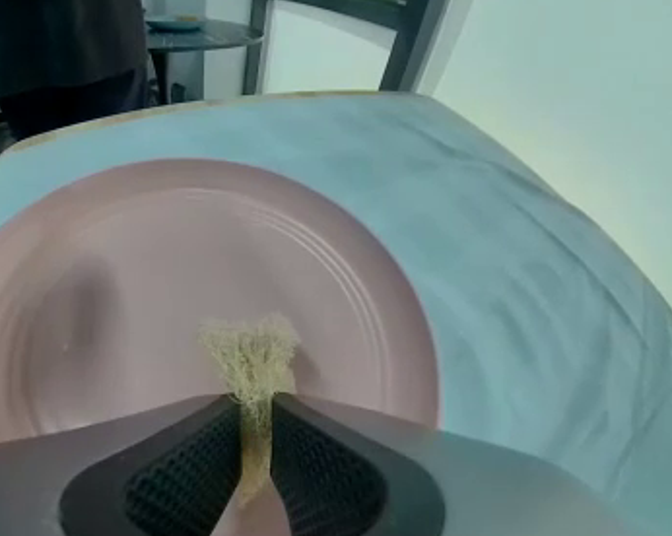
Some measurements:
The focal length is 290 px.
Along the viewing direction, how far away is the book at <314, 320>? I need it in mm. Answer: There isn't a book in this view.
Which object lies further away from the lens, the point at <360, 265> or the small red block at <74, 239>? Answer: The camera can't see the small red block from here.
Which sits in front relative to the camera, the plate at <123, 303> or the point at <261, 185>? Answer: Closer: the plate at <123, 303>
